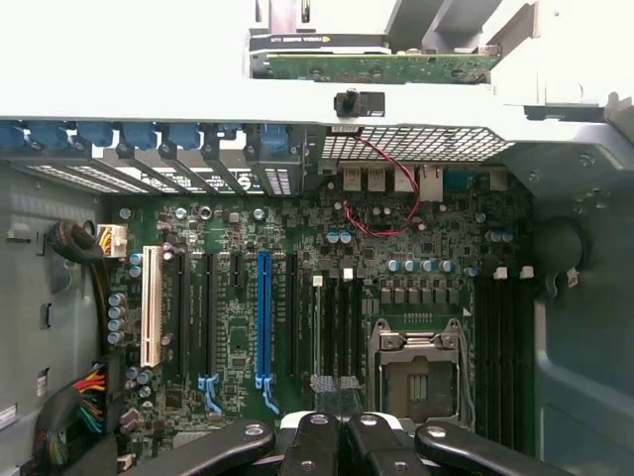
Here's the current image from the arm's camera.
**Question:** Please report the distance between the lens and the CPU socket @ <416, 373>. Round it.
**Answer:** 30 cm

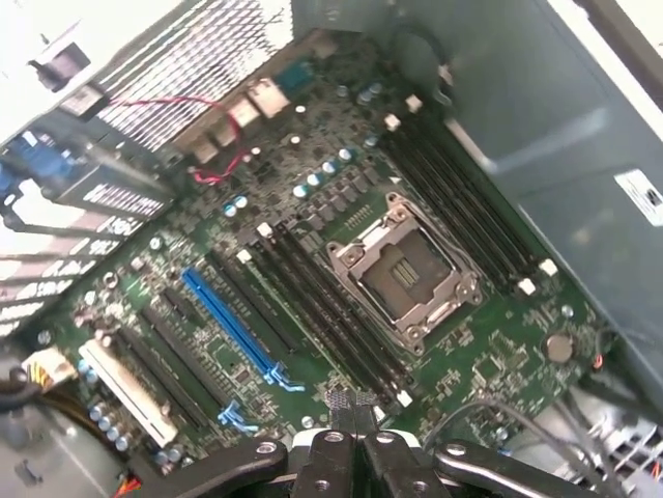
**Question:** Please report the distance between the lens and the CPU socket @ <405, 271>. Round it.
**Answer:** 29 cm

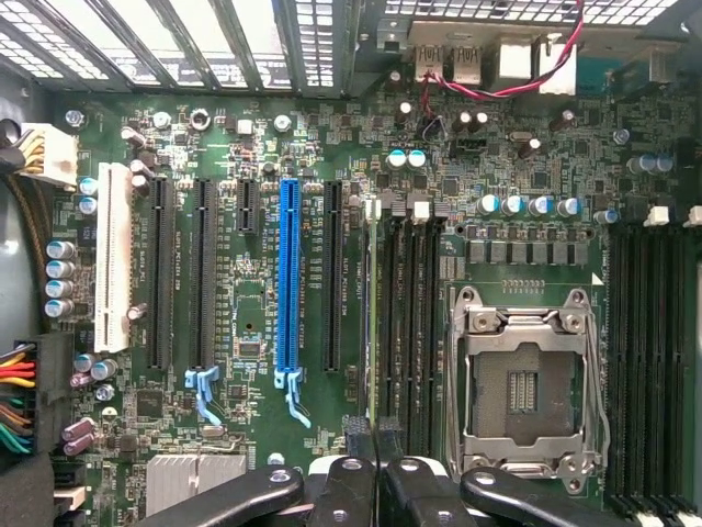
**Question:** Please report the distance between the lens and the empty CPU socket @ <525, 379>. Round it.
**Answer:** 21 cm

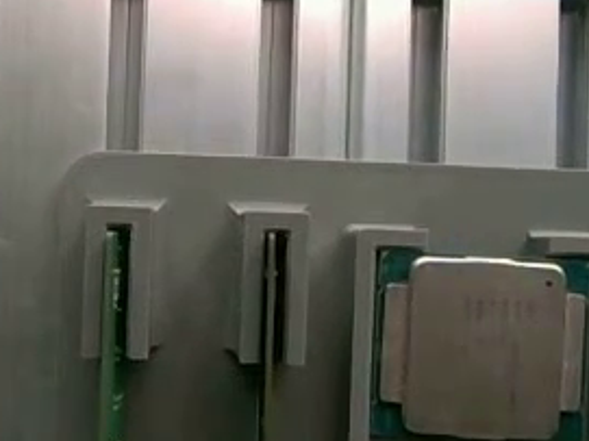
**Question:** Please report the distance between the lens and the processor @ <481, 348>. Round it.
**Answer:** 21 cm

